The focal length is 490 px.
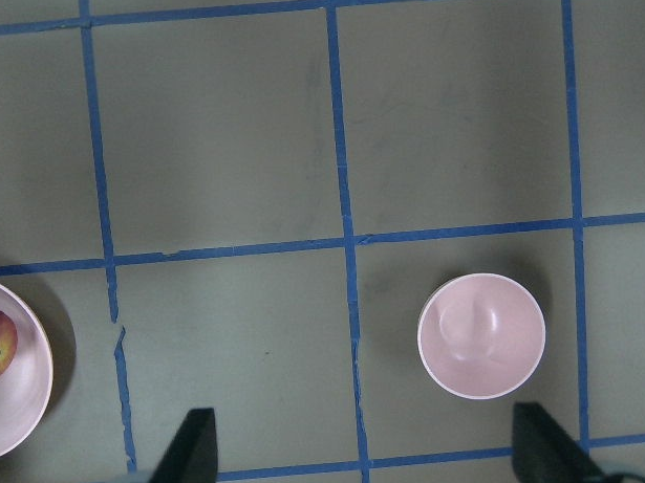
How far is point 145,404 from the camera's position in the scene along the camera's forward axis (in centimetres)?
50.5

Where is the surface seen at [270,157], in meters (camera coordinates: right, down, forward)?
(-0.053, -0.085, 0.494)

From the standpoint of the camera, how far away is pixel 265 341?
19.84 inches

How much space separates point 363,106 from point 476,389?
30.2cm

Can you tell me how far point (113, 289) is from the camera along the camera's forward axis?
498 millimetres

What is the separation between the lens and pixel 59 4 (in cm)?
48.1

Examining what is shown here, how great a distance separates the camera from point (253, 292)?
0.501 metres

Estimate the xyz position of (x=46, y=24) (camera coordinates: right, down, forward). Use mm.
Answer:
(-274, -216, 482)

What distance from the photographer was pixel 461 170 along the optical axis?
49.7 cm

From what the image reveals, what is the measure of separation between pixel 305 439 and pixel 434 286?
21.0cm

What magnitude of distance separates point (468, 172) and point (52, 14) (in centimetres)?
44.4

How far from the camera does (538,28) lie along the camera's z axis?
489mm

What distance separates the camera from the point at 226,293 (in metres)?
0.500

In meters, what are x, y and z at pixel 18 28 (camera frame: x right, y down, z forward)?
(-0.301, -0.211, 0.481)

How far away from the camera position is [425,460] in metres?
0.515

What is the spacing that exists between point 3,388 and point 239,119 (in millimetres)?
364

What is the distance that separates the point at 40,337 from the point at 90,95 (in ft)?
0.801

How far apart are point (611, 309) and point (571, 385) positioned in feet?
0.297
